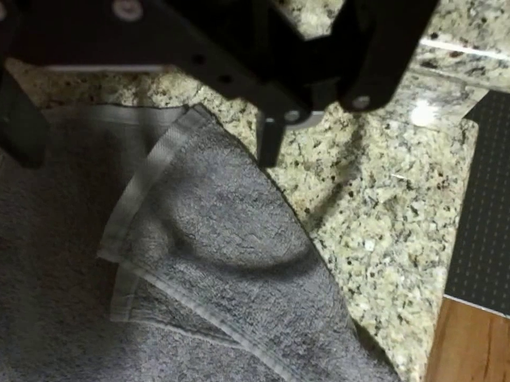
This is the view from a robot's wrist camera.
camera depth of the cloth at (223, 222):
30 cm
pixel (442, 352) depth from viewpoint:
113 cm
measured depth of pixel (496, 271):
118 cm
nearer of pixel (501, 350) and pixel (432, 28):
Pixel (432, 28)
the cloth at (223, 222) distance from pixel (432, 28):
20 cm
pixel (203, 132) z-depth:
32 cm
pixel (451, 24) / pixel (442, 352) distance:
109 cm
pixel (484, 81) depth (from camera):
28 cm
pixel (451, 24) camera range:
27 cm
